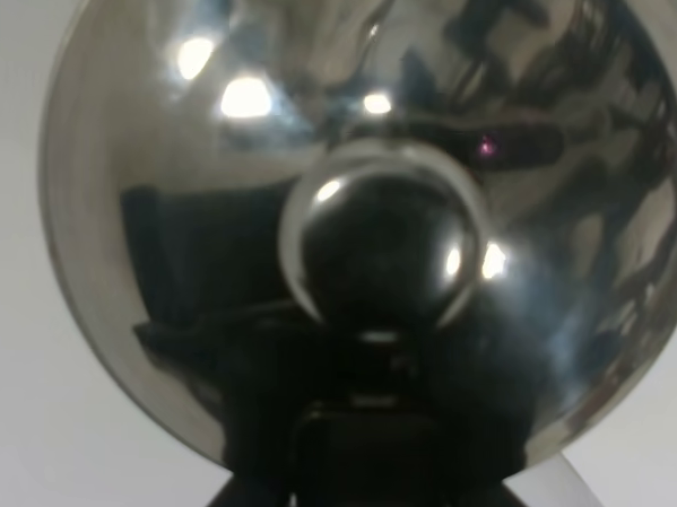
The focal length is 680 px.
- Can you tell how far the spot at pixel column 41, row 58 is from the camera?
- 272 mm
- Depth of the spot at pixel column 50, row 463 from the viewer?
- 291 mm
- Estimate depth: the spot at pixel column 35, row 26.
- 270 mm
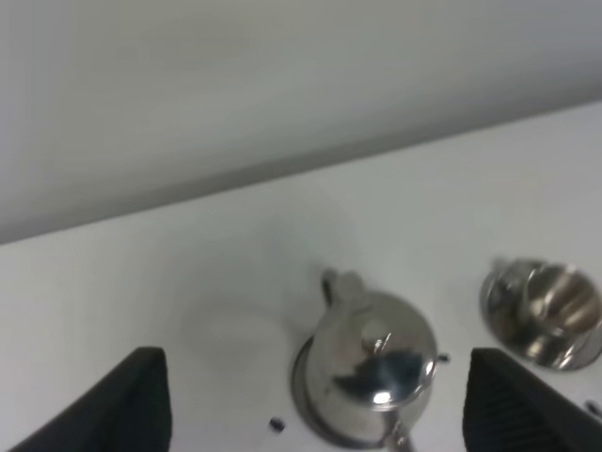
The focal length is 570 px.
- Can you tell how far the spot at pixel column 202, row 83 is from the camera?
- 452 mm
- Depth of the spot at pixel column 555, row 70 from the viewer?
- 612 mm
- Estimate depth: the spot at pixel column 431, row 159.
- 535 mm
